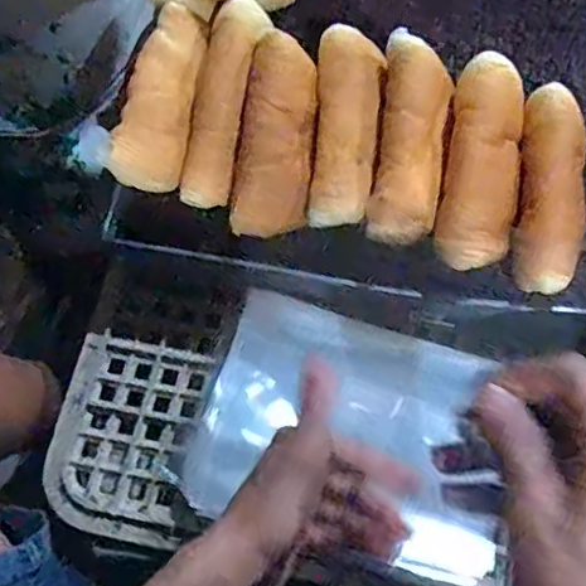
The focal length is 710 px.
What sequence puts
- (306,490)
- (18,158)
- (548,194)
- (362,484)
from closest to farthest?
(306,490) < (362,484) < (548,194) < (18,158)

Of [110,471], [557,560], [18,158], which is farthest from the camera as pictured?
[18,158]

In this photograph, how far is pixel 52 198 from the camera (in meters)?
0.660

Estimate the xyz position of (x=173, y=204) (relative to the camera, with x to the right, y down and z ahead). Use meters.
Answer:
(-0.092, -0.068, 0.542)

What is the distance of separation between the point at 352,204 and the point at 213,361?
16.8cm

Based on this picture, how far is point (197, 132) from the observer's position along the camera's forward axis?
20.52 inches

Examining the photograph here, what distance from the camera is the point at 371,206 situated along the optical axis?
0.492m

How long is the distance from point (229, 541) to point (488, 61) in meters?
0.360

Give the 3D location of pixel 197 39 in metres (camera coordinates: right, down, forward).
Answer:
(-0.074, -0.196, 0.541)

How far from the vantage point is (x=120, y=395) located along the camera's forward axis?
55.8 centimetres

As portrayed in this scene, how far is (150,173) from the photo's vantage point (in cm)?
53.0

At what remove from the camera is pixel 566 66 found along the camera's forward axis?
614mm

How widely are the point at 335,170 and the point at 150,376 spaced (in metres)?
0.217

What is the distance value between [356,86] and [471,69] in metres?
0.083

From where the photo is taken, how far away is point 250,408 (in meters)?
0.537

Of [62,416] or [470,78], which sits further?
[62,416]

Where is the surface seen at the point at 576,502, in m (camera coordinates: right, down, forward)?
(0.110, 0.081, 0.278)

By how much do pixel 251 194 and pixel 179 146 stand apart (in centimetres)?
7.3

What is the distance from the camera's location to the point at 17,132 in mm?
583

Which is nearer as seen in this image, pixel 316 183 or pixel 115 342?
pixel 316 183

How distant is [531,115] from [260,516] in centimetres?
33.3

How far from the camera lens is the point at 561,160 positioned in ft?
1.591

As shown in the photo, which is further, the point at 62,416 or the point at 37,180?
the point at 37,180
